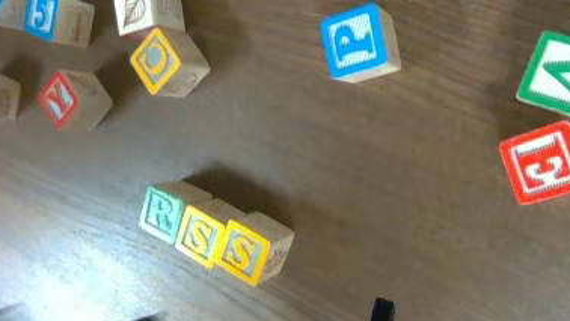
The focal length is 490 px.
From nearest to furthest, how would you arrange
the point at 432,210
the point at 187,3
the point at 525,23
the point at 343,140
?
1. the point at 525,23
2. the point at 432,210
3. the point at 343,140
4. the point at 187,3

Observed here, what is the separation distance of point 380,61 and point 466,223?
97 mm

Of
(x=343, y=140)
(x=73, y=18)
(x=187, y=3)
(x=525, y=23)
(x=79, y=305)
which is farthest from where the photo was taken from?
(x=79, y=305)

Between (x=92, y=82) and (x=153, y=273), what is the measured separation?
0.144 meters

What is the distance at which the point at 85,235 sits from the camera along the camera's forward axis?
0.387 meters

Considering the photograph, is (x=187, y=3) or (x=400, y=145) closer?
(x=400, y=145)

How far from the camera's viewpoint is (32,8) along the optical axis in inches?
13.73

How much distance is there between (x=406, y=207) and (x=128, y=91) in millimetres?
211

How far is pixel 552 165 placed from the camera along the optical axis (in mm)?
206

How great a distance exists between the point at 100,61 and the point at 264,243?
0.628 ft

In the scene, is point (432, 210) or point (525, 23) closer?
point (525, 23)

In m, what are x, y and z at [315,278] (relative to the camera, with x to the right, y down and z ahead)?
(0.019, 0.072, 0.297)

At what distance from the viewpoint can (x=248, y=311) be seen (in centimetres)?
32.1

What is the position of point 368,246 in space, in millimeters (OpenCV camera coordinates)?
(49, 50, 280)

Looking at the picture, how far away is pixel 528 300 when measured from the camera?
0.242 metres

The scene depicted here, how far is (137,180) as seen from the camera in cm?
35.6

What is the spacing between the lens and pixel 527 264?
24.1 cm

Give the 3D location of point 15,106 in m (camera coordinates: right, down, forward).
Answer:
(-0.218, -0.043, 0.409)

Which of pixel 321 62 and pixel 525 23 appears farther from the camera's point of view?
pixel 321 62

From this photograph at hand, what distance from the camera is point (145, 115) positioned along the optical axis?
0.349 metres

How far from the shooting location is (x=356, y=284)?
0.284 meters

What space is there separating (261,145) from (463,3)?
14.0 cm

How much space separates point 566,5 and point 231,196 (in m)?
0.215
